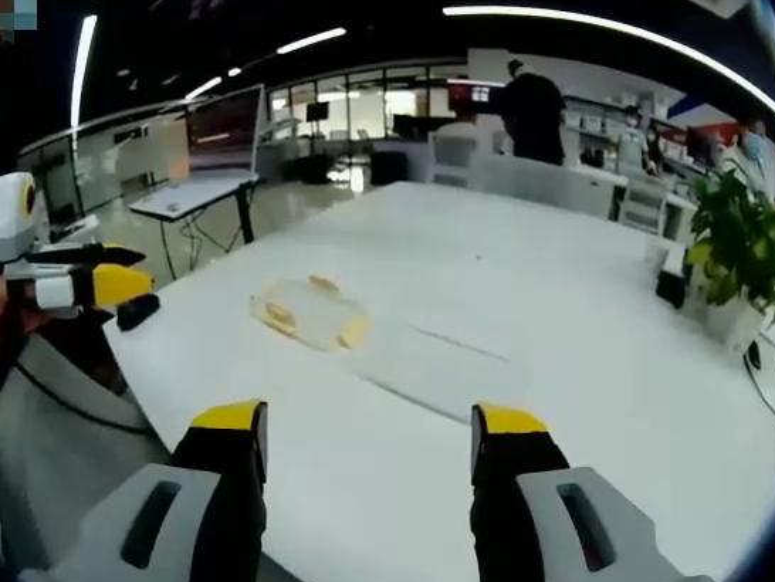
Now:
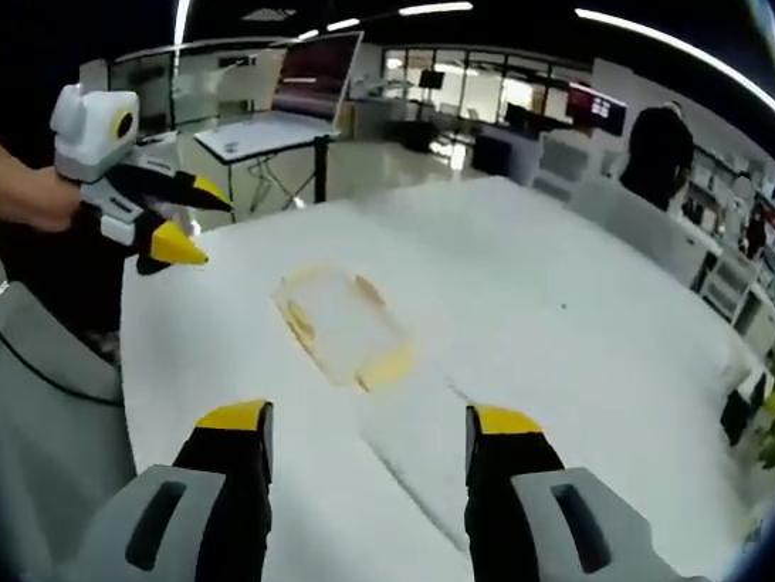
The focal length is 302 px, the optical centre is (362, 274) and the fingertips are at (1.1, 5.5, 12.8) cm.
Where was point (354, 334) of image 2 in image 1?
[323, 315]
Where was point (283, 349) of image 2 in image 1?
[269, 343]
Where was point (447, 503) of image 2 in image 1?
[442, 397]
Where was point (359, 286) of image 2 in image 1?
[315, 283]
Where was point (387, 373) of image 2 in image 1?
[360, 332]
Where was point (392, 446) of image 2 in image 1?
[381, 375]
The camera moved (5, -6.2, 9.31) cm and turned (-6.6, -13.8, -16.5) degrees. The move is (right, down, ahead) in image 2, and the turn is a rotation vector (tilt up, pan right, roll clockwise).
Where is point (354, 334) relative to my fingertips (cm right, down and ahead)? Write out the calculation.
Match in image 1: (323, 315)
Lens distortion: small
Without the rotation = (323, 315) rotated by (6.6, 13.8, 16.5) degrees = (390, 278)
Parallax in y = 278 - 334 = -56 px
Pixels from centre = 278 - 274 = 4 px
Depth = (focal length · move down - pixels from centre · move ahead) / parallax = (302 · (-6.2) - 4 · 9.31) / (-56) = (-1872.4 - 37.24) / (-56) = -1909.64 / (-56) = 34.1 cm
Right of the camera ≈ -1.0 cm
Down from the camera ≈ 6.9 cm
Offset = (right, down, depth) - fingertips = (-1.0, 6.9, 34.1) - (1.1, 5.5, 12.8) = (-2.1, 1.4, 21.3) cm
Would the fingertips close on that exact spot? no
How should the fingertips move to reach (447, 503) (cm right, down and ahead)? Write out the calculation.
Match in image 1: (442, 397)
Lens distortion: too large to triangulate
Estimated depth ≈ 18.8 cm
Right of the camera ≈ 7.0 cm
Down from the camera ≈ 18.8 cm
Offset = (right, down, depth) - fingertips = (7.0, 18.8, 18.8) - (1.1, 5.5, 12.8) = (5.9, 13.3, 6.0) cm
Would the fingertips close on that exact spot? no
